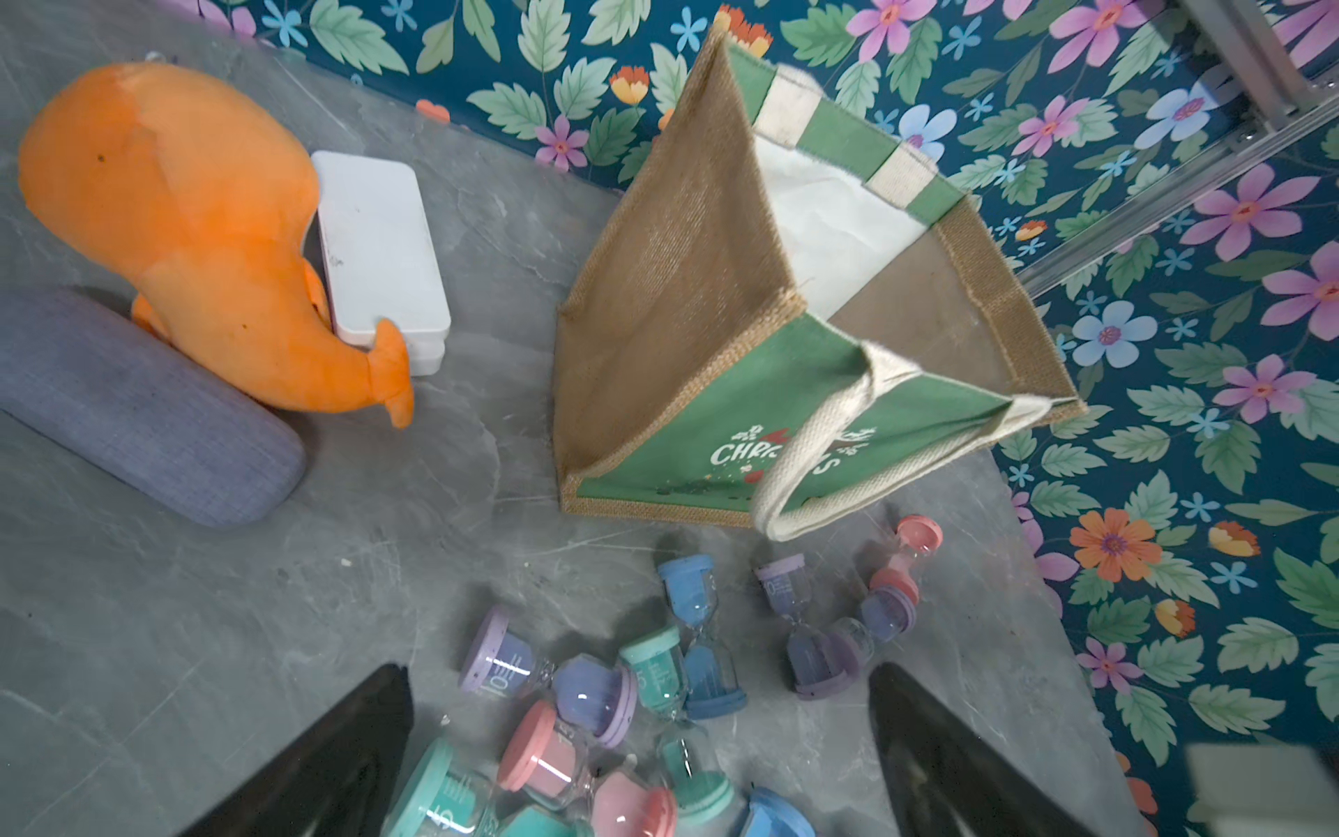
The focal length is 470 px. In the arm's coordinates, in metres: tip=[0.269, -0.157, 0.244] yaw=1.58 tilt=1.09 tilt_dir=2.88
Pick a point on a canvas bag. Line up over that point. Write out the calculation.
Canvas bag: at (806, 341)
Where the gripper would land: (459, 716)
Gap right in the picture ≈ 0.075 m
Gap up in the picture ≈ 0.119 m
Picture right, in the arm's axes = (cos(yaw), sin(yaw)) = (cos(1.58), sin(1.58)) = (-0.009, 1.000)
Picture up, in the arm's axes = (-sin(yaw), cos(yaw)) = (-1.000, -0.009)
Move = gap right · picture right + gap up · picture up = 0.075 · (-0.009, 1.000) + 0.119 · (-1.000, -0.009) = (-0.120, 0.074) m
Goal = tip + move = (0.269, -0.157) + (-0.120, 0.074) = (0.149, -0.083) m
Distance to move = √((-0.120)² + 0.074²) = 0.141 m
Lined up to begin with (within 0.02 m)? 0.141 ≥ 0.02, so no
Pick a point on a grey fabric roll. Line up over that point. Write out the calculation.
Grey fabric roll: at (100, 388)
Where the gripper would land: (459, 716)
Gap right in the picture ≈ -0.201 m
Gap up in the picture ≈ 0.126 m
Picture right, in the arm's axes = (cos(yaw), sin(yaw)) = (cos(1.58), sin(1.58)) = (-0.009, 1.000)
Picture up, in the arm's axes = (-sin(yaw), cos(yaw)) = (-1.000, -0.009)
Move = gap right · picture right + gap up · picture up = -0.201 · (-0.009, 1.000) + 0.126 · (-1.000, -0.009) = (-0.124, -0.202) m
Goal = tip + move = (0.269, -0.157) + (-0.124, -0.202) = (0.145, -0.359) m
Distance to move = √((-0.124)² + (-0.202)²) = 0.237 m
Lined up to begin with (within 0.02 m)? 0.237 ≥ 0.02, so no
